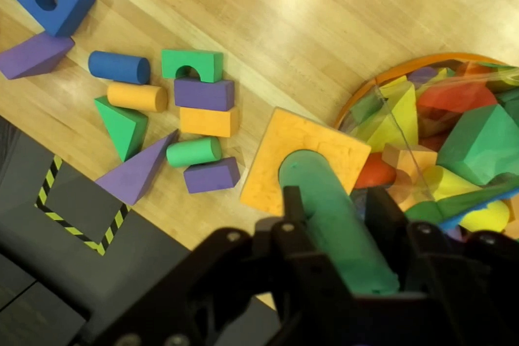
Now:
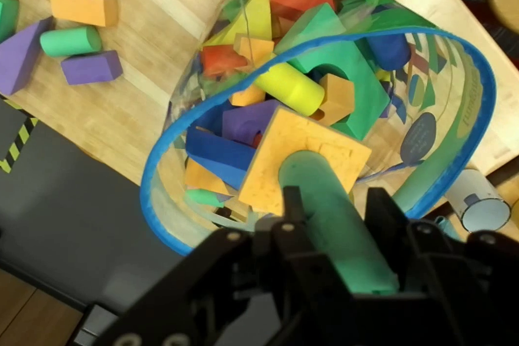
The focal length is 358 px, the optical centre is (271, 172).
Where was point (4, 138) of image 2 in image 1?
[102, 223]
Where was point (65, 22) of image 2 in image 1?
[189, 135]
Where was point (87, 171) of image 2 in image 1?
[172, 253]
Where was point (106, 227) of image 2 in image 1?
hidden
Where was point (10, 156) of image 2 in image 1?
[105, 240]
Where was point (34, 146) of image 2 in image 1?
[128, 232]
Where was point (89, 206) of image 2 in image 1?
hidden
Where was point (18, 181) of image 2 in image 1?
[110, 263]
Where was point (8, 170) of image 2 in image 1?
[103, 253]
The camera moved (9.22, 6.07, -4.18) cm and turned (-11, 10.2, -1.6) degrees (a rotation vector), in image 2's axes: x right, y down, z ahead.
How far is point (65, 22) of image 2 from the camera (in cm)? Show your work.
In image 1: (189, 135)
Lens distortion: small
Corrected for the turn = (189, 135) rotated by (11, -10.2, 1.6) degrees = (115, 55)
Parallax in x = 115 - 65 = 50 px
Pixels from centre = 115 - 271 = -156 px
Depth = (focal length · move right - pixels from centre · move ahead) / parallax = (358 · 9.22 - (-156) · (-4.18)) / 50 = (3300.76 - 652.08) / 50 = 2648.68 / 50 = 53.0 cm
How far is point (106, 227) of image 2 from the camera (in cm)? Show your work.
In image 1: hidden, so can't triangulate
Depth ≈ 216.2 cm
